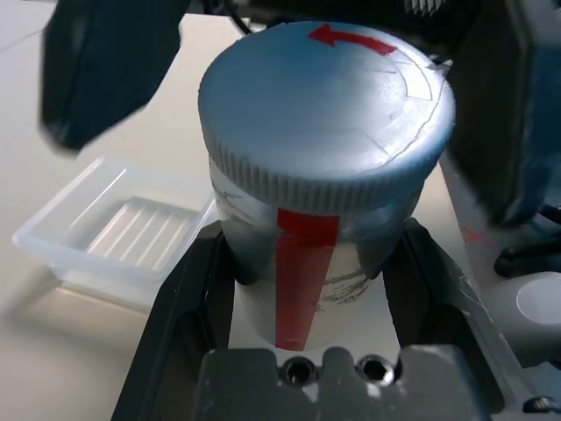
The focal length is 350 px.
> How wide is the round grey cap, for grasping purposes in centimetres? Just the number.
4.8
> What's the camera depth reading for the round grey cap in centimetres? Just the number.
6.5
